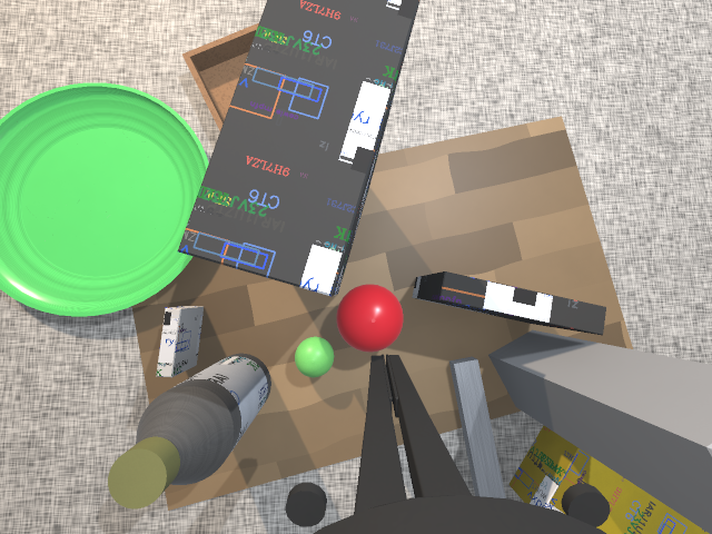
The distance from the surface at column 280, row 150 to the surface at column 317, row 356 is 21.5 cm.
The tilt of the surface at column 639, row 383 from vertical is 0 degrees.
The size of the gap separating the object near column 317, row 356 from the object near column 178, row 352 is 10.5 cm.
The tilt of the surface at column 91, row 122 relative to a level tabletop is 15 degrees.
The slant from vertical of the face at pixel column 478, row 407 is 90 degrees.
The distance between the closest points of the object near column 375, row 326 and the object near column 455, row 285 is 2.1 cm.
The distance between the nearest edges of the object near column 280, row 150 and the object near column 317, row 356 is 4.8 cm.
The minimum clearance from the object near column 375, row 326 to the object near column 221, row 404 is 8.8 cm.
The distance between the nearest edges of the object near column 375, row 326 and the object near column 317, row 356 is 1.7 cm.
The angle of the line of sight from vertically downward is 6 degrees.
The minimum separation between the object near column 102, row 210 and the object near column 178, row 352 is 2.6 cm.
